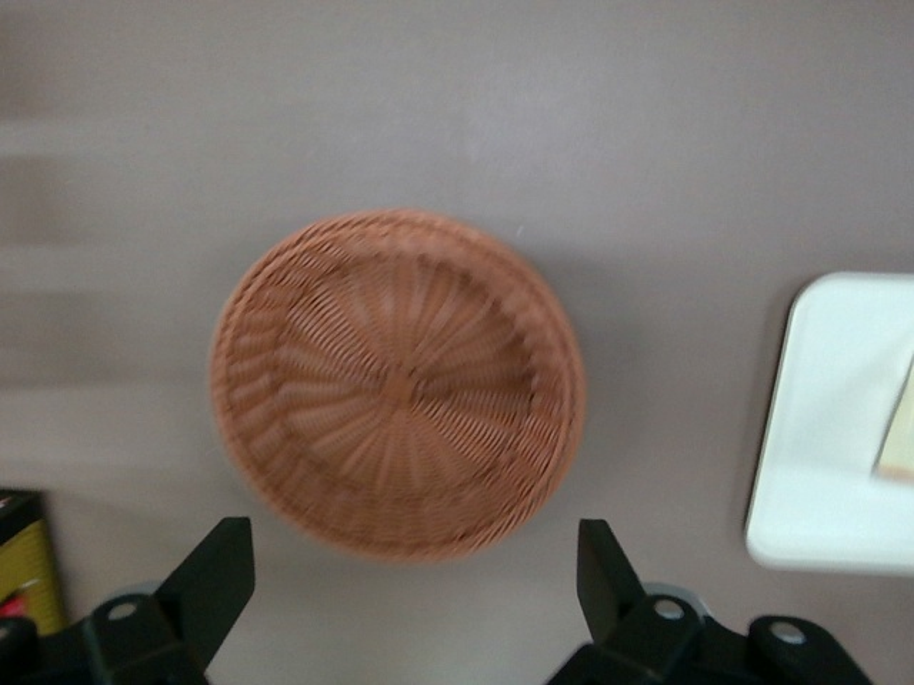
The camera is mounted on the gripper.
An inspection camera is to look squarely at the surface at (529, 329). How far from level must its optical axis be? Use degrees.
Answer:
about 34 deg
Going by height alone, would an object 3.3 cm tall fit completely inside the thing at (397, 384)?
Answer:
yes
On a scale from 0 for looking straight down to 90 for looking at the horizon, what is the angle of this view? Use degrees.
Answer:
about 16 deg
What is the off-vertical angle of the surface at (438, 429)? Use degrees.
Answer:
about 88 deg
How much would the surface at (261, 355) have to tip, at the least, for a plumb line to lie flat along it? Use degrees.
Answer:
about 33 deg
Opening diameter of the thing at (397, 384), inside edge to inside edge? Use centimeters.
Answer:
about 27.5 cm
